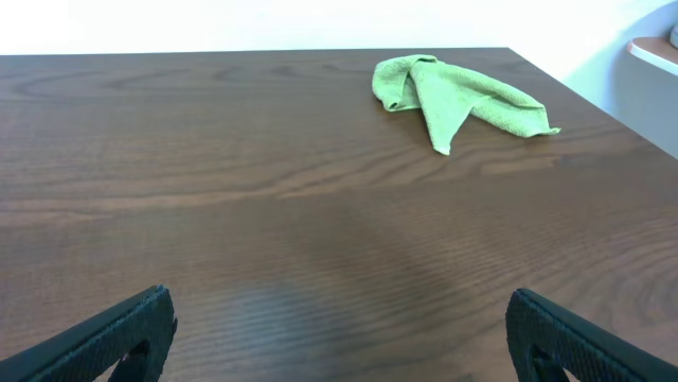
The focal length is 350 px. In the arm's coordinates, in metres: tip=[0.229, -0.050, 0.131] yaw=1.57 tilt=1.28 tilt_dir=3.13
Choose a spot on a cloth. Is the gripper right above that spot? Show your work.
Cloth: at (417, 83)
Where the gripper would land: below the picture
Gap right in the picture: about 0.106 m
Gap up in the picture: about 0.369 m
Picture right, in the arm's axes = (cos(yaw), sin(yaw)) = (cos(1.57), sin(1.57)) = (0.001, 1.000)
Picture up, in the arm's axes = (-sin(yaw), cos(yaw)) = (-1.000, 0.001)
Move = gap right * picture right + gap up * picture up = 0.106 * (0.001, 1.000) + 0.369 * (-1.000, 0.001) = (-0.369, 0.106) m
New position = tip + move = (0.229, -0.050) + (-0.369, 0.106) = (-0.140, 0.056) m
Distance to move = sqrt((-0.369)^2 + 0.106^2) = 0.384 m
Lined up (within 0.02 m)? 0.384 >= 0.02, so no
